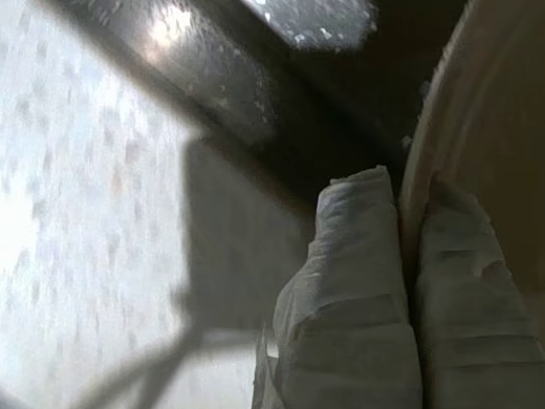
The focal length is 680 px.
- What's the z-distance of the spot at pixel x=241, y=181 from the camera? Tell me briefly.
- Estimated at 17 centimeters.
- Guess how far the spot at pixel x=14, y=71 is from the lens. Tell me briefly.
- 17 centimeters from the camera.
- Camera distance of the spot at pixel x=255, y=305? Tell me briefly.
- About 18 centimeters.
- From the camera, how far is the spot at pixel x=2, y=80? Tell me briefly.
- 17 centimeters from the camera.
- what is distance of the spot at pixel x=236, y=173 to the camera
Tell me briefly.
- I'd say 17 centimeters.
